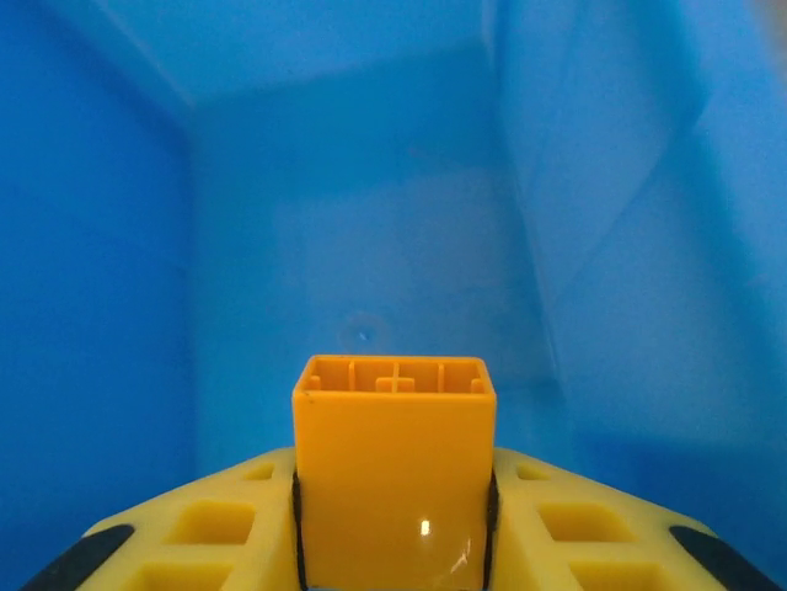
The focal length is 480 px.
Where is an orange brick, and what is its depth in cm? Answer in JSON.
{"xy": [394, 450], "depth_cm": 7.5}
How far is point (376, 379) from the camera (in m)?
0.086
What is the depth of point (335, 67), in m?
0.194
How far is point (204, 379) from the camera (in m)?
0.172
